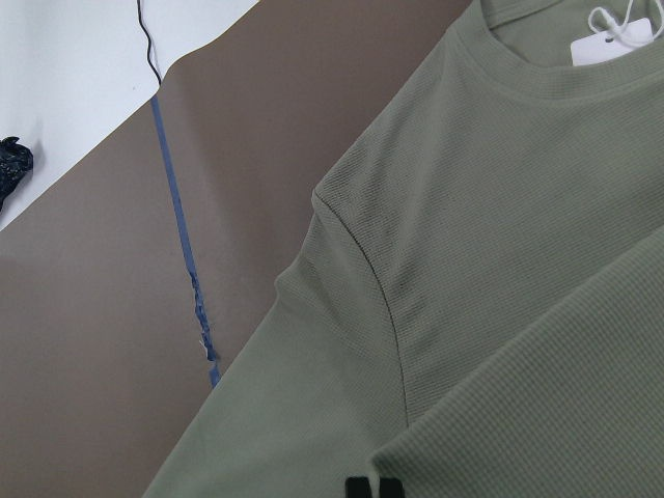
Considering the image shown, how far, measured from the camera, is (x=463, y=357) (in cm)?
28.6

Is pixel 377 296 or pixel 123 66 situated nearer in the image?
pixel 377 296

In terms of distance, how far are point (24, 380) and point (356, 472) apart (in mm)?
424

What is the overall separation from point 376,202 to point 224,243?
14.4 centimetres

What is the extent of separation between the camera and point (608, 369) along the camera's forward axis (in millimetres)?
175

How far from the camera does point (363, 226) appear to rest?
0.337 meters

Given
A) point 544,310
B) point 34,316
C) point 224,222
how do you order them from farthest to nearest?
point 34,316 → point 224,222 → point 544,310

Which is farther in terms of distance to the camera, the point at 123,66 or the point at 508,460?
the point at 123,66

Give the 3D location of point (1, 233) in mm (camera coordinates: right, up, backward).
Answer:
(-430, 18, -620)

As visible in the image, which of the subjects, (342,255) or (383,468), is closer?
(383,468)

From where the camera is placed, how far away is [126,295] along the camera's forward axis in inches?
18.24

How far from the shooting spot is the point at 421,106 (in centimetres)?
32.8

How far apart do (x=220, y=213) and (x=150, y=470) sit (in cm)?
22.7

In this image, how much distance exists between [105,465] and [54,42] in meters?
0.763

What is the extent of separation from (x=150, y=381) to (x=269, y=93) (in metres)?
0.272

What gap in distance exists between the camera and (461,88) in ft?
1.031

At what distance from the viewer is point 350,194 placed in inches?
13.65

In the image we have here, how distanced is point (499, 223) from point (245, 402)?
0.743ft

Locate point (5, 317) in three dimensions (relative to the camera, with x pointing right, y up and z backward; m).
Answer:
(-0.396, -0.085, -0.578)

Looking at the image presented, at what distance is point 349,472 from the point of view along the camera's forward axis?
313 mm

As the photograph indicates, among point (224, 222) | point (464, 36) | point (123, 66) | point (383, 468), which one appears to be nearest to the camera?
point (383, 468)

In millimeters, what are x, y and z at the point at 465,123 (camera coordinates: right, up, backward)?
(85, 79, -308)

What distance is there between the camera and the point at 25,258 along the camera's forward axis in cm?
57.5
